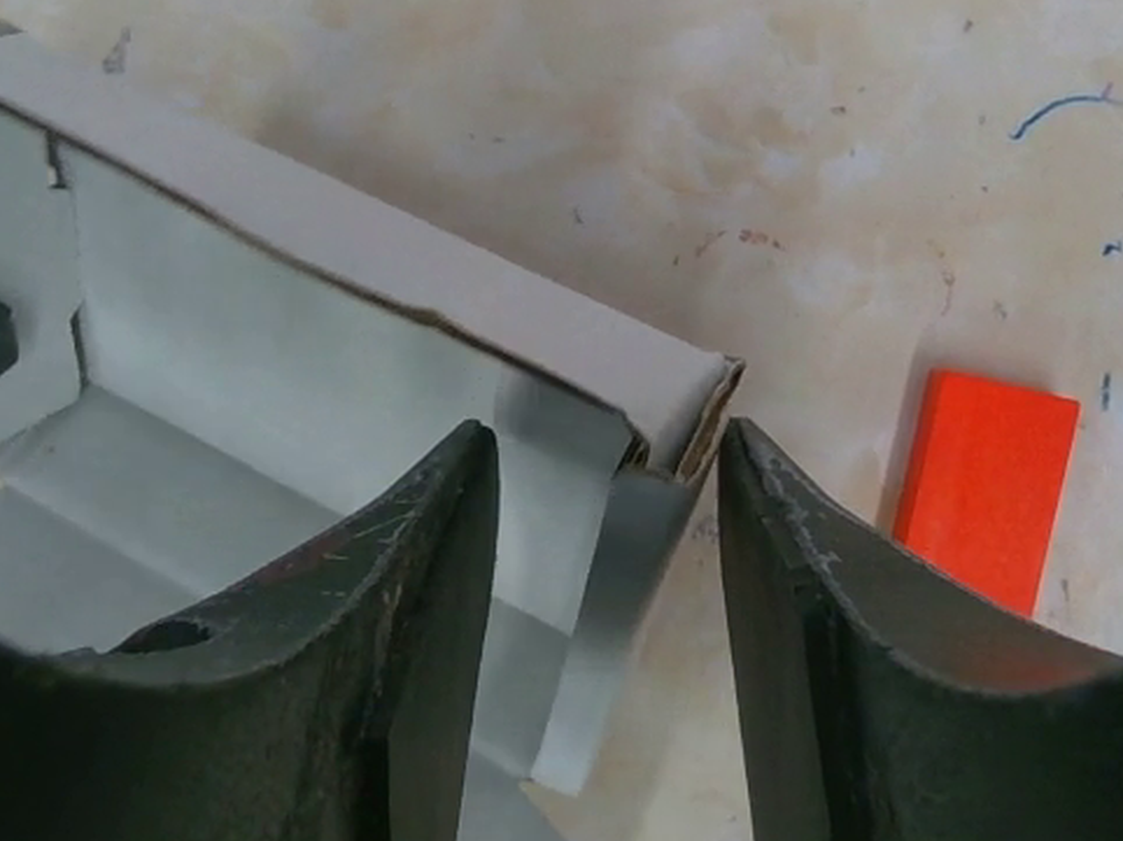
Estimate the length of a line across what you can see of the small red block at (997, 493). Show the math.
Physical span ≈ 2.6 cm
Endpoints: (905, 472), (1057, 507)
Apparent span = √((1057 - 905)² + (507 - 472)²) = 156 px
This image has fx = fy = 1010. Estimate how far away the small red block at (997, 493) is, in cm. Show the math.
Distance from the camera = focal length · physical span / apparent span = 1010 · 2.6 / 156 = 16.8 cm
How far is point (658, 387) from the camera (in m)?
0.129
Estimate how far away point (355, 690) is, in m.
0.068
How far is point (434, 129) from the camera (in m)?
0.200
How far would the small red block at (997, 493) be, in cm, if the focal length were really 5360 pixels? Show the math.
Distance from the camera = focal length · physical span / apparent span = 5360 · 2.6 / 156 = 89.3 cm
